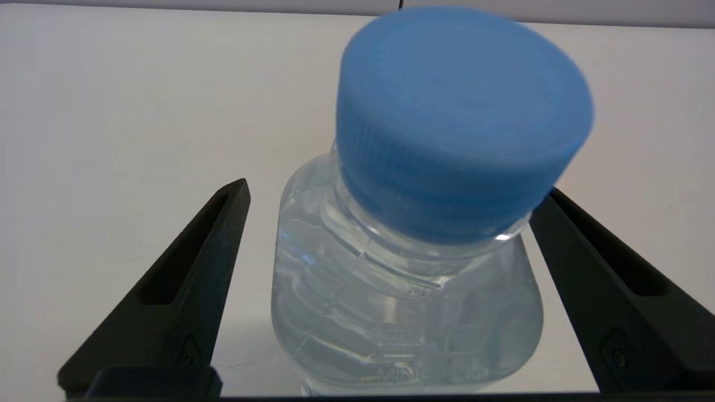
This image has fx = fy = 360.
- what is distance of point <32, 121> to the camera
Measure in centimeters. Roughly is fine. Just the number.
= 26
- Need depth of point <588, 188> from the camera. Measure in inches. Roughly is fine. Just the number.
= 11
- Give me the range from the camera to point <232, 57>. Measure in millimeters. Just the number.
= 321
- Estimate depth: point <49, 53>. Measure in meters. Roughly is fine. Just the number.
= 0.30
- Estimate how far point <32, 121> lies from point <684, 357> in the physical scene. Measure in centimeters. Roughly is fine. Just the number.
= 36
